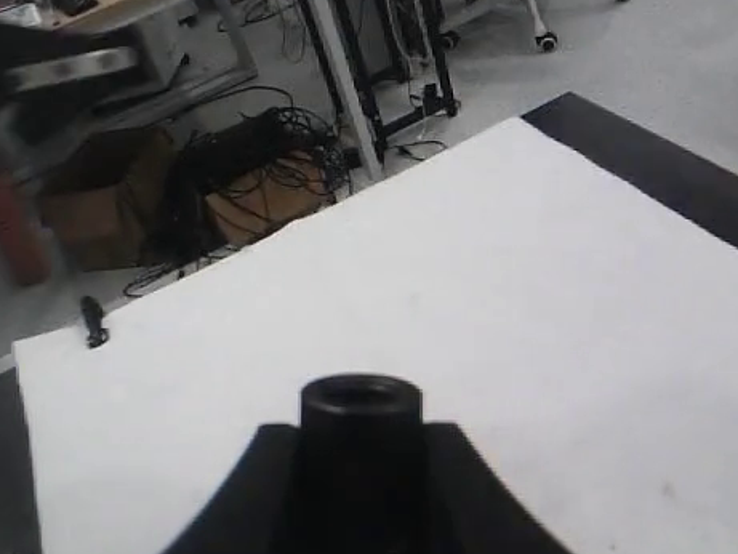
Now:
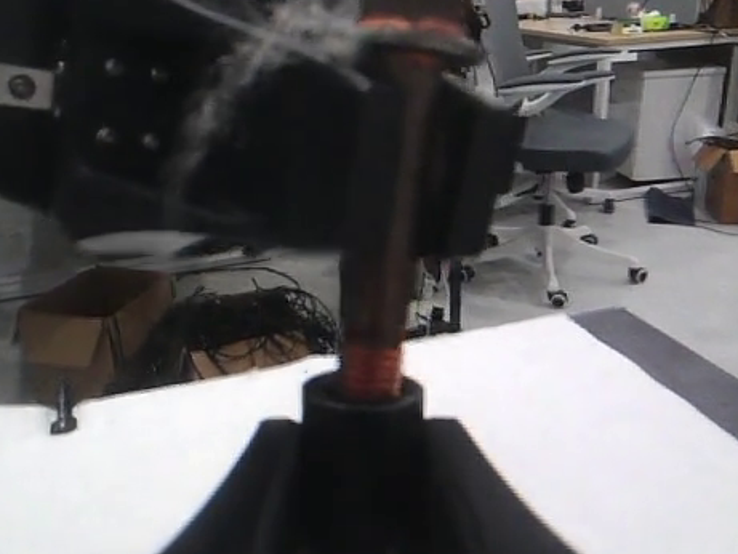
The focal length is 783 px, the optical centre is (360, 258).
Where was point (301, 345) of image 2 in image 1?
[306, 163]
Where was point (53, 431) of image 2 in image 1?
[90, 345]
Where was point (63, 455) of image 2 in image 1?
[105, 364]
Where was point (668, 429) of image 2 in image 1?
[610, 213]
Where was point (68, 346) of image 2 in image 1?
[92, 219]
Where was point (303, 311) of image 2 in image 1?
[299, 128]
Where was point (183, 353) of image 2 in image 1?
[198, 199]
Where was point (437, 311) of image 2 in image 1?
[430, 88]
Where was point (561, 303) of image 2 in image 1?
[551, 45]
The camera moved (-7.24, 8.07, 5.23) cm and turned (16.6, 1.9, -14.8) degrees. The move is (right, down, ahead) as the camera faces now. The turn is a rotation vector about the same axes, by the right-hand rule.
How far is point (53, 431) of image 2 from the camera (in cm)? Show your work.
In image 1: (90, 345)
Lens distortion: small
Without the rotation = (90, 345) rotated by (-16.6, -1.9, 14.8) degrees = (-3, 505)
Parallax in y = 505 − 431 = 74 px
Pixels from centre = 505 − 258 = 247 px
Depth = (focal length × move down − pixels from centre × move ahead) ÷ parallax = (783 × 8.07 − 247 × 5.23) ÷ 74 = (6318.81 − 1291.81) ÷ 74 = 5027 ÷ 74 = 67.9 cm
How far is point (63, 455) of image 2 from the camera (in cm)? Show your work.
In image 1: (105, 364)
Lens distortion: small
Without the rotation = (105, 364) rotated by (-16.6, -1.9, 14.8) degrees = (5, 530)
Parallax in y = 530 − 455 = 75 px
Pixels from centre = 530 − 258 = 272 px
Depth = (focal length × move down − pixels from centre × move ahead) ÷ parallax = (783 × 8.07 − 272 × 5.23) ÷ 75 = (6318.81 − 1422.56) ÷ 75 = 4896.25 ÷ 75 = 65.3 cm
